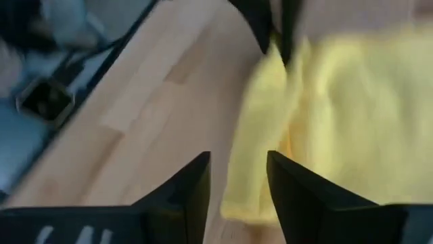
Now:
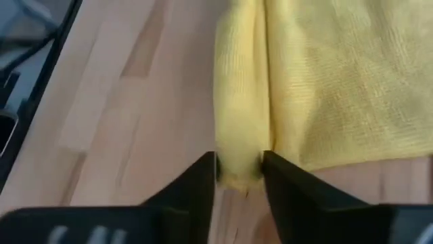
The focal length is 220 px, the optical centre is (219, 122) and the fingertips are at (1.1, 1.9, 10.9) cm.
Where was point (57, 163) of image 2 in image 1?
[97, 137]
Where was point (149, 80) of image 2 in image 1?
[185, 87]
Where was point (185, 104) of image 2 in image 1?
[212, 109]
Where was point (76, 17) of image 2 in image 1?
[136, 34]
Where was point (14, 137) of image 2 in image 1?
[66, 112]
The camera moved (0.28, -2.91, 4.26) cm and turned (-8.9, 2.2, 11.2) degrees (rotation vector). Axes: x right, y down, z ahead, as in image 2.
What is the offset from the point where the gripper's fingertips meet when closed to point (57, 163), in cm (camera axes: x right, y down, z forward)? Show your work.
Same point in image 1: (97, 137)
Lens distortion: small
Corrected for the turn = (97, 137) rotated by (8.9, -2.2, -11.2) degrees = (89, 128)
Disparity in y = 128 - 163 = -35 px
Pixels from centre = 128 - 122 = 6 px
Depth = (focal length * move down - pixels from centre * move ahead) / disparity = (220 * (-2.91) - 6 * 4.26) / (-35) = (-640.2 - 25.56) / (-35) = -665.76 / (-35) = 19.0 cm
Right of the camera ~ -14.3 cm
Down from the camera ~ 3.5 cm
Offset = (right, down, depth) - fingertips = (-14.3, 3.5, 19.0) - (1.1, 1.9, 10.9) = (-15.4, 1.6, 8.1) cm
Between the fingers? no
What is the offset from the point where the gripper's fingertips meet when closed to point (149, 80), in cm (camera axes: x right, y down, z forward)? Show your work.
Same point in image 1: (185, 87)
Lens distortion: small
Corrected for the turn = (185, 87) rotated by (8.9, -2.2, -11.2) degrees = (165, 59)
Disparity in y = 59 - 80 = -21 px
Pixels from centre = 59 - 122 = -63 px
Depth = (focal length * move down - pixels from centre * move ahead) / disparity = (220 * (-2.91) - (-63) * 4.26) / (-21) = (-640.2 - (-268.38)) / (-21) = -371.82 / (-21) = 17.7 cm
Right of the camera = (x - centre x) * depth / focal length = (149 - 219) * 17.7 / 220 = -5.6 cm
Down from the camera = (y - centre y) * depth / focal length = (80 - 122) * 17.7 / 220 = -3.4 cm
Offset = (right, down, depth) - fingertips = (-5.6, -3.4, 17.7) - (1.1, 1.9, 10.9) = (-6.7, -5.3, 6.8) cm
Between the fingers? no
